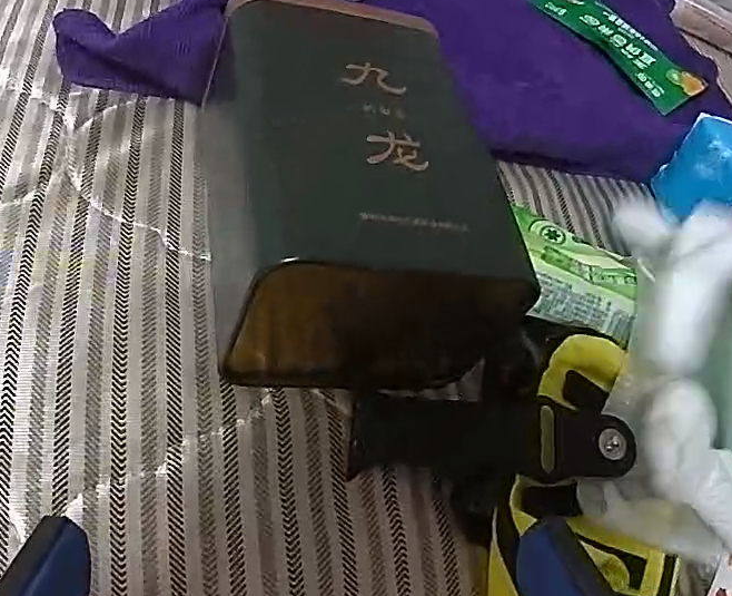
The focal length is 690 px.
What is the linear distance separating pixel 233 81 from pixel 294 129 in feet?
0.112

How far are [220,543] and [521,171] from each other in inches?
8.62

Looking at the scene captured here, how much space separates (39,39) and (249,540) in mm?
224

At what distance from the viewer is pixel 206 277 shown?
0.219 m

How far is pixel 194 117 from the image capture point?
0.850 ft

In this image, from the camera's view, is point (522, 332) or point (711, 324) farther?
point (522, 332)

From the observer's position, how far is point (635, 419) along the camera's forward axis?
0.215 m

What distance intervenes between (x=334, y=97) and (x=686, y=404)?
0.464 feet

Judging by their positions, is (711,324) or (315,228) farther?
(711,324)

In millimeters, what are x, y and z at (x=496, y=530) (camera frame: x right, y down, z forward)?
(40, 69, 195)

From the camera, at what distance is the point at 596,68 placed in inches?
15.57

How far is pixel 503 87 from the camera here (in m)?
0.280

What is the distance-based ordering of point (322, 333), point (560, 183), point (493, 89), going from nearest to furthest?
1. point (322, 333)
2. point (493, 89)
3. point (560, 183)

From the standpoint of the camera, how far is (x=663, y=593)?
0.618 feet

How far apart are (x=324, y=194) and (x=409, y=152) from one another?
0.110 ft

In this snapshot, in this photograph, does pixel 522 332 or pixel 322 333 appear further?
pixel 522 332

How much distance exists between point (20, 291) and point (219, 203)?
2.70 inches

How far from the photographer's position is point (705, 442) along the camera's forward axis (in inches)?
7.65

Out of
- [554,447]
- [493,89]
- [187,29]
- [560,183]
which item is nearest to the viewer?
[554,447]

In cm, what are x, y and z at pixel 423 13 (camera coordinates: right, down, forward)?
(3.4, -15.7, 35.6)

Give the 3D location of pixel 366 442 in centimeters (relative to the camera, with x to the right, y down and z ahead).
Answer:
(0.0, 4.3, 20.3)

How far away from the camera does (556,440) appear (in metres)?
0.205

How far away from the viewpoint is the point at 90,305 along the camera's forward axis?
0.651ft
